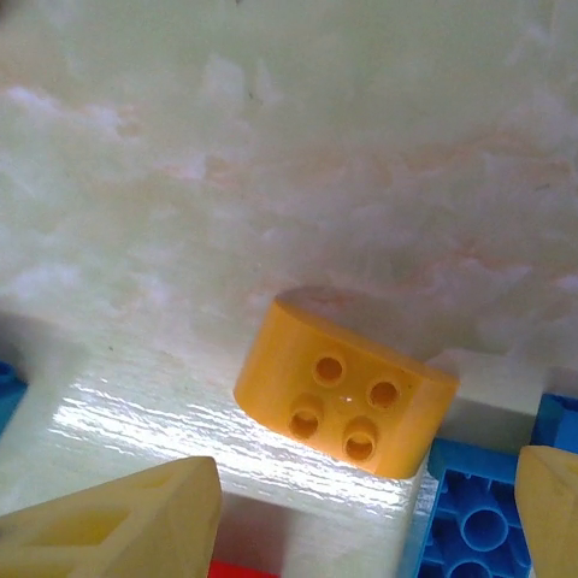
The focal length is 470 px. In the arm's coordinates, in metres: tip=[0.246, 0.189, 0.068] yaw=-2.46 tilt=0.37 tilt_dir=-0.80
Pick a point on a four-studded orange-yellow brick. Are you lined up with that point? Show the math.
Four-studded orange-yellow brick: pixel (344, 401)
Where the gripper would land: (370, 413)
Error right in the image ~ -0.007 m
Error up in the image ~ 0.003 m
Image right, in the arm's axes = (cos(yaw), sin(yaw)) = (cos(-2.46), sin(-2.46)) = (-0.777, -0.630)
Image up, in the arm's axes = (-sin(yaw), cos(yaw)) = (0.630, -0.777)
Move = error right * image right + error up * image up = -0.007 * (-0.777, -0.630) + 0.003 * (0.630, -0.777) = (0.007, 0.002) m
Goal = tip + move = (0.246, 0.189) + (0.007, 0.002) = (0.253, 0.191) m
Distance to move = sqrt(0.007**2 + 0.002**2) = 0.007 m
Lined up (within 0.02 m)? 0.007 < 0.02, so yes
